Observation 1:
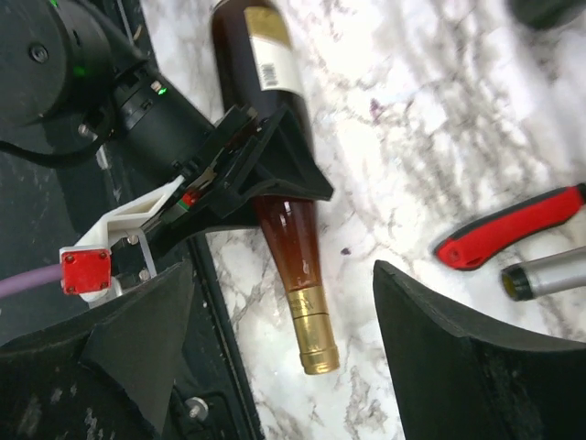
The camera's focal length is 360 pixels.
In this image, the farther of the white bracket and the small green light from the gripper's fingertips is the small green light.
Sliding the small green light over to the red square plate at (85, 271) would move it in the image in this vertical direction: down.
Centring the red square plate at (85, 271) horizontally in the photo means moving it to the right.
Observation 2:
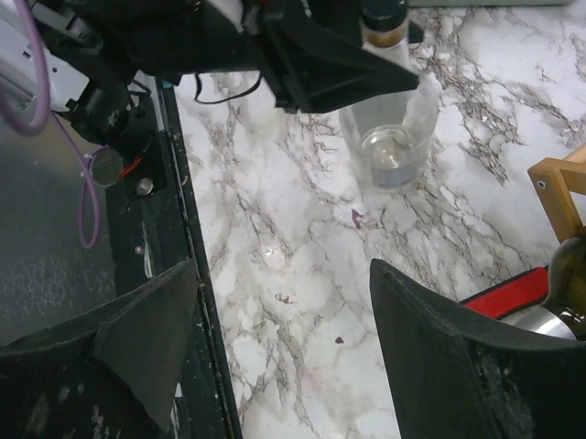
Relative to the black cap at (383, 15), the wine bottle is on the right in the image.
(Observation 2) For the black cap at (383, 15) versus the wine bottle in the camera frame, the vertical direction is up.
